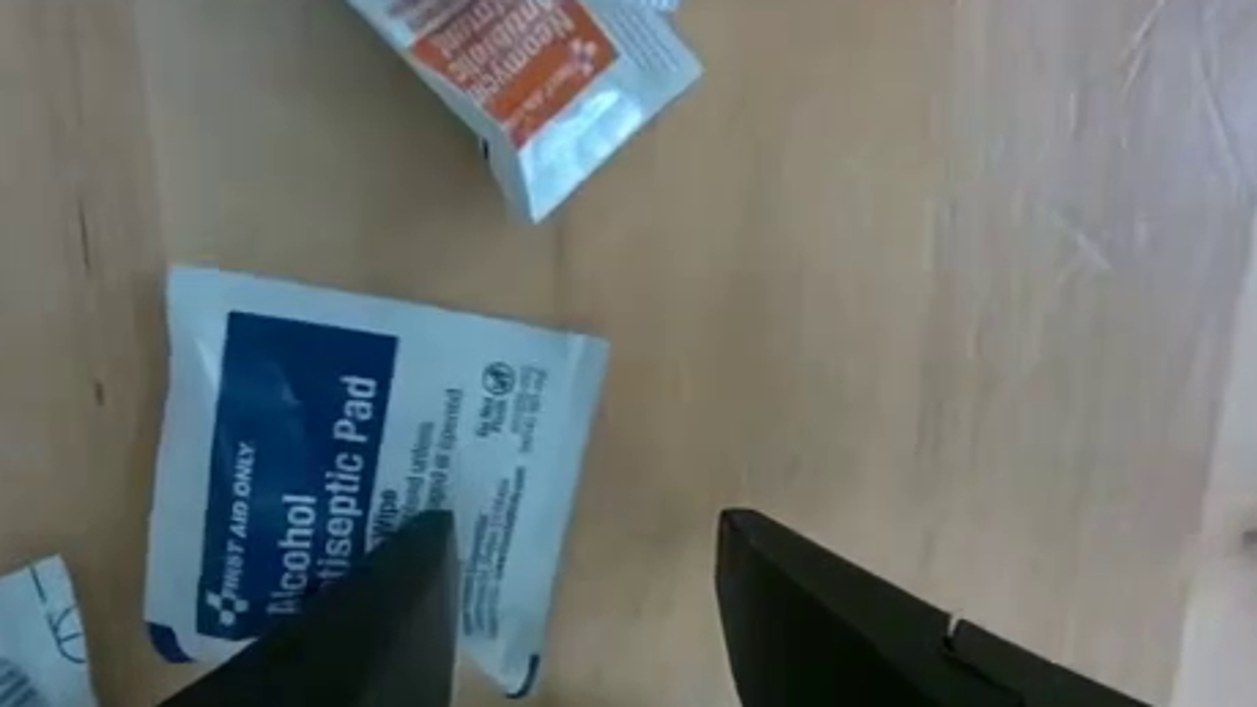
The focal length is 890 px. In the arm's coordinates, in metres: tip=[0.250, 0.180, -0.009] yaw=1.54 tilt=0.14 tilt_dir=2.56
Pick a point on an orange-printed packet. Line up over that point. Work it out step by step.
Orange-printed packet: at (527, 42)
Going straight down, the gripper lands at: (606, 545)
Gap right in the picture: about -0.011 m
Gap up in the picture: about 0.058 m
Picture right, in the arm's axes = (cos(yaw), sin(yaw)) = (cos(1.54), sin(1.54)) = (0.031, 1.000)
Picture up, in the arm's axes = (-sin(yaw), cos(yaw)) = (-1.000, 0.031)
Move = gap right * picture right + gap up * picture up = -0.011 * (0.031, 1.000) + 0.058 * (-1.000, 0.031) = (-0.058, -0.009) m
Goal = tip + move = (0.250, 0.180) + (-0.058, -0.009) = (0.192, 0.171) m
Length of the move = sqrt((-0.058)^2 + (-0.009)^2) = 0.059 m
Already lined up (within 0.02 m)? 0.059 >= 0.02, so no
